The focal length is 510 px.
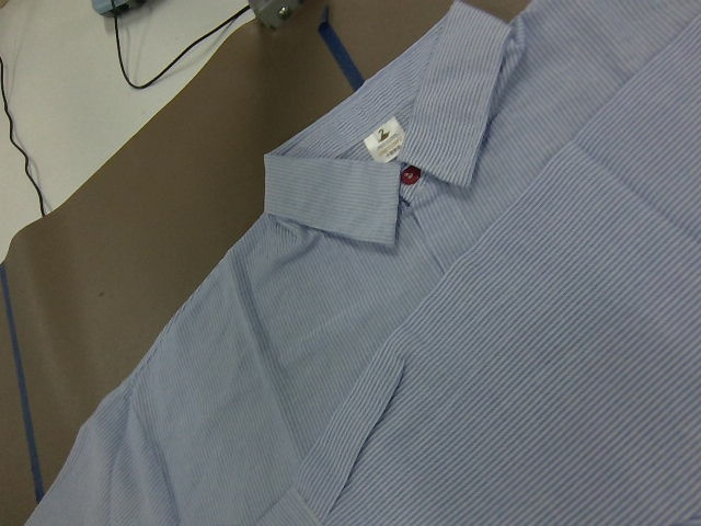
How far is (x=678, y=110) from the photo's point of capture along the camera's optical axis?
0.831 ft

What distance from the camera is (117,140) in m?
0.641

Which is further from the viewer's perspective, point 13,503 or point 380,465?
point 13,503

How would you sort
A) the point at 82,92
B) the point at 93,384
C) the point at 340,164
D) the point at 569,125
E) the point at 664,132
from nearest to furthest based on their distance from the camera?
the point at 664,132 < the point at 569,125 < the point at 340,164 < the point at 93,384 < the point at 82,92

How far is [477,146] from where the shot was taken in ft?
0.960

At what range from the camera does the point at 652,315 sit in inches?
9.42

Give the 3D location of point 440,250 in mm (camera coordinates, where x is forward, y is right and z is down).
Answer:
(296, 52, -6)

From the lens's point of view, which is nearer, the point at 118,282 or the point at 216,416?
the point at 216,416

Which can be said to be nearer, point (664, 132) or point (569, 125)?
point (664, 132)

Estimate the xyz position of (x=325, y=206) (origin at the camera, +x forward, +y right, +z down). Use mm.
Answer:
(337, -17, -36)

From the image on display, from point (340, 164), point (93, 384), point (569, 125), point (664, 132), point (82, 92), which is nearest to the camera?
point (664, 132)

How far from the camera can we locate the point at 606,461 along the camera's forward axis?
23.4 cm

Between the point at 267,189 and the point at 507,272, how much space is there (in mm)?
176

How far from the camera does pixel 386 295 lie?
30.7cm

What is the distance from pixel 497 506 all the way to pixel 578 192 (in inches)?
6.53

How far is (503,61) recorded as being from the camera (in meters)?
0.296

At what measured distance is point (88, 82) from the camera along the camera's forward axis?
2.285 feet

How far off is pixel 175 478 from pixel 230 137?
10.06 inches

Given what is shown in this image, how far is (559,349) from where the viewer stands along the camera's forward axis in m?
0.255

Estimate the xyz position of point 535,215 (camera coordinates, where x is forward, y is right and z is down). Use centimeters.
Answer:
(27.5, 10.0, -2.5)

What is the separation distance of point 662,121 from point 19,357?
1.756 ft

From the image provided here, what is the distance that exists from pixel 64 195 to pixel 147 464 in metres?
0.446

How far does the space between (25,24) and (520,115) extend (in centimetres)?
86.4
